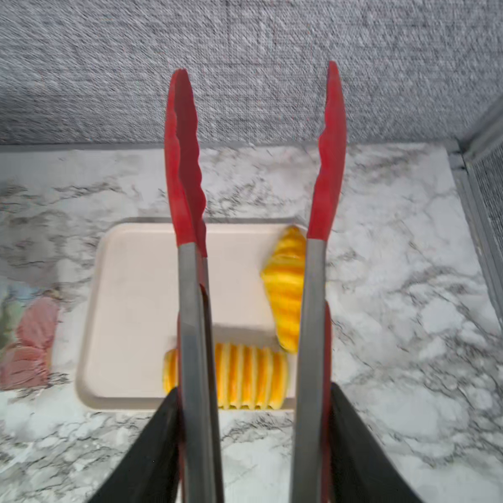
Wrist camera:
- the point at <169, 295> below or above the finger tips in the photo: Above.
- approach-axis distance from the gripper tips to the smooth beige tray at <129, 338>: 8.3 inches.
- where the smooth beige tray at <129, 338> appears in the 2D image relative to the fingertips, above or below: Above.
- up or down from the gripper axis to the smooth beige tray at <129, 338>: Down.
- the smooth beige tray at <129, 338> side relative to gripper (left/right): Left.
